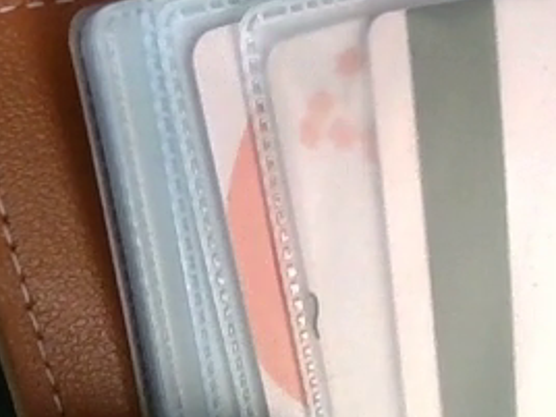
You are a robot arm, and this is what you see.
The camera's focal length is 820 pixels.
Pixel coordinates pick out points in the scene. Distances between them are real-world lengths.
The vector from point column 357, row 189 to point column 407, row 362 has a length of 2 cm.
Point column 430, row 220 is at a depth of 9 cm.
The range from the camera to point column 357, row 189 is 9 cm.
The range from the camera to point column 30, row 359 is 8 cm.
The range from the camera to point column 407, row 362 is 10 cm.
